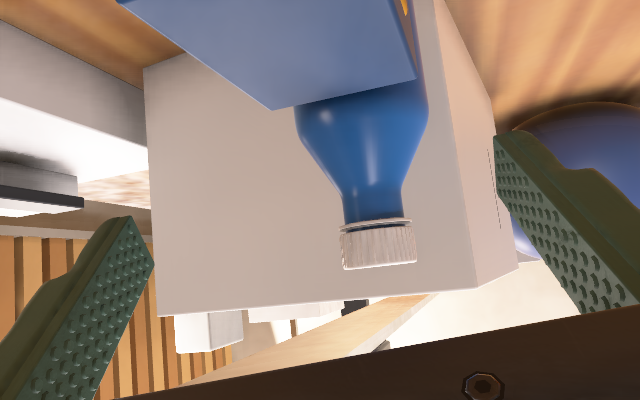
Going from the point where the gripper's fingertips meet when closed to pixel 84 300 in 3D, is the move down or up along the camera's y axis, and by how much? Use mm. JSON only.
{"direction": "down", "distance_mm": 23}

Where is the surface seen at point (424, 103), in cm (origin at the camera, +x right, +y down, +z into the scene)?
(4.4, -4.0, 20.7)

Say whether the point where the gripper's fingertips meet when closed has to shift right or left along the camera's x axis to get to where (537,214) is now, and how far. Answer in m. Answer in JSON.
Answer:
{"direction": "right", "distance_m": 0.053}

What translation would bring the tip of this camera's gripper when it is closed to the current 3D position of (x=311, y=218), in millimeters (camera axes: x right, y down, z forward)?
(-4, 12, 202)

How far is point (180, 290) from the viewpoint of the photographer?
0.40 m

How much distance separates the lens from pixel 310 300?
349 millimetres

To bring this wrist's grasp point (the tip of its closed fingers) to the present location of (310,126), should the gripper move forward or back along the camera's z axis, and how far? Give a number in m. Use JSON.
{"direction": "forward", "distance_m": 0.052}

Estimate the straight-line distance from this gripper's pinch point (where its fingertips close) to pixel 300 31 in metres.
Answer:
0.05

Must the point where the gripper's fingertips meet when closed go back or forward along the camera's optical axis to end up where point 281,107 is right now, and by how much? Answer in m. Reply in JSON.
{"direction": "forward", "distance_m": 0.040}

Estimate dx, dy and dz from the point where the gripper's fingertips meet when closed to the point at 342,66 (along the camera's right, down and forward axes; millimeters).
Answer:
(10, -45, 9)

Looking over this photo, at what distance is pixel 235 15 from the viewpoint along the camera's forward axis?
124 mm

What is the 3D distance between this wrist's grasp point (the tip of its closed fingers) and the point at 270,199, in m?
0.22

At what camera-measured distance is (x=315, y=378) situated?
0.208 feet

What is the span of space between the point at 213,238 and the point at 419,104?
0.24 m

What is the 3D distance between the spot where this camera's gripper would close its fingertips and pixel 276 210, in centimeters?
21.8

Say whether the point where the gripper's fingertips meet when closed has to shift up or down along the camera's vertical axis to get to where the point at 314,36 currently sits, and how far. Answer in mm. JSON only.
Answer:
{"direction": "up", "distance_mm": 47}

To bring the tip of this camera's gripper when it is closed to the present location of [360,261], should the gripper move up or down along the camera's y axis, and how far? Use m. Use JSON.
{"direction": "down", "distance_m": 0.024}

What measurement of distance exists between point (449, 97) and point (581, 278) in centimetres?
24.3

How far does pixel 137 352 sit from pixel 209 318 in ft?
2.68

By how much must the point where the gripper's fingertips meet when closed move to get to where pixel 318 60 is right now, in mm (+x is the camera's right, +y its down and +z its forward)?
(2, -45, 2)
